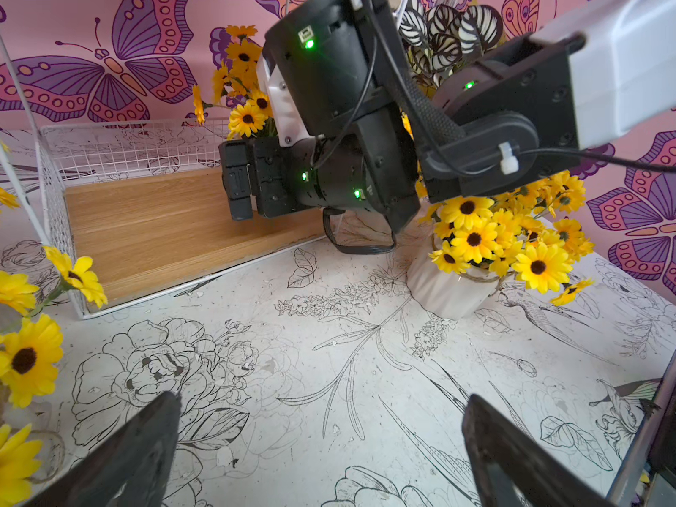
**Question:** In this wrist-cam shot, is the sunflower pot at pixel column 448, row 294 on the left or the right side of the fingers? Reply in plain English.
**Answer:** From what I can see, right.

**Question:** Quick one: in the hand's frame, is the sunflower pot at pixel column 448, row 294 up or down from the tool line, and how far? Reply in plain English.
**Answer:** You'd move 9.8 cm down.

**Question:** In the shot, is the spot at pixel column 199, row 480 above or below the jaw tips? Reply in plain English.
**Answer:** In the shot, the spot at pixel column 199, row 480 is below the jaw tips.

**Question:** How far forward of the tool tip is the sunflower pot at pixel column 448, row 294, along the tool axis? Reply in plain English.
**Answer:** That'd be 19.8 cm.

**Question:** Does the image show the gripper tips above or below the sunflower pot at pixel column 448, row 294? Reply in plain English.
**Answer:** The gripper tips appear below the sunflower pot at pixel column 448, row 294 in the image.

